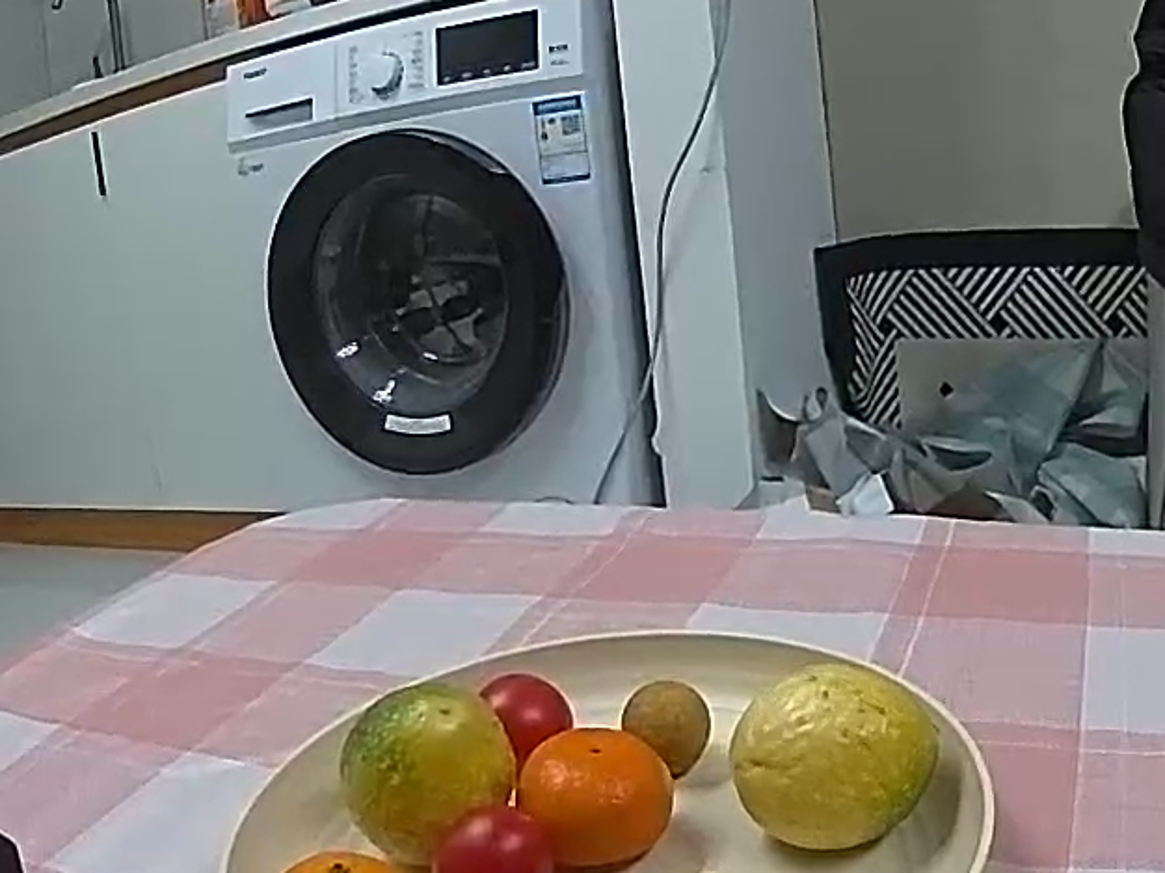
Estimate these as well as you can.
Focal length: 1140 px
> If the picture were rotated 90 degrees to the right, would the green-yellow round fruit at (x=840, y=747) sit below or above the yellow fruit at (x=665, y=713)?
below
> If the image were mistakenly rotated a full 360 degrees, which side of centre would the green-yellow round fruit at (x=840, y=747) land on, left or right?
right
